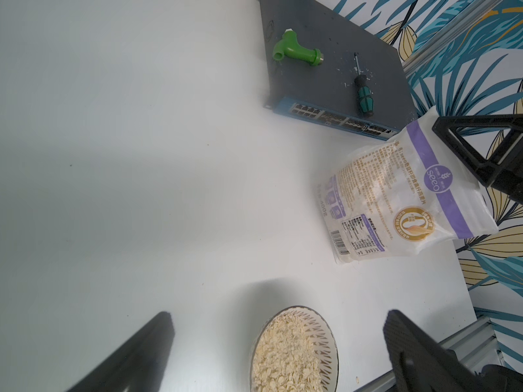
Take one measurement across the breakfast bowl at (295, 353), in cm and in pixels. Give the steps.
Physical size ~ 10.2 cm
Edge pixels: (253, 349), (336, 349)
Size in the image = 336 - 253 = 83 px
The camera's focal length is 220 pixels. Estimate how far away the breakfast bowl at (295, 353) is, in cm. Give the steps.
Depth = focal length * physical size / size in the image = 220 * 10.2 / 83 = 27.0 cm
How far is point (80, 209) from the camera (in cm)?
23.4
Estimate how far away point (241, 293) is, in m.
0.289
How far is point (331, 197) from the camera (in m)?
0.363
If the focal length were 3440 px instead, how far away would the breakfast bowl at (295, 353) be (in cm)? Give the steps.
Depth = focal length * physical size / size in the image = 3440 * 10.2 / 83 = 422.7 cm
